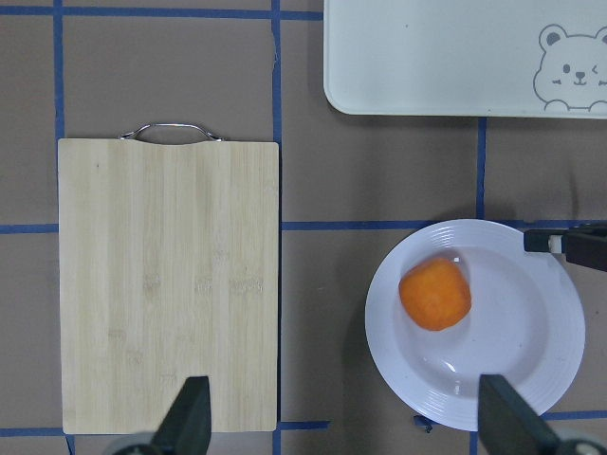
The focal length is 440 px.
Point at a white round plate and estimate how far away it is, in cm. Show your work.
Position in the image: (522, 332)
Edges: (370, 349), (577, 295)
Span in pixels = √((577 - 370)² + (349 - 295)²) = 214 px
Physical span ≈ 24.7 cm
Depth = focal length · physical span / span in pixels = 440 · 24.7 / 214 = 50.8 cm
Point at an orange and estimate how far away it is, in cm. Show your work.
Position in the image: (434, 289)
Edges: (418, 266), (453, 324)
Span in pixels = √((453 - 418)² + (324 - 266)²) = 68 px
Physical span ≈ 7.6 cm
Depth = focal length · physical span / span in pixels = 440 · 7.6 / 68 = 49.2 cm
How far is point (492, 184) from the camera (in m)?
0.525
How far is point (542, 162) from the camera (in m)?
0.526
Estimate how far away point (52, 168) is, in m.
0.490
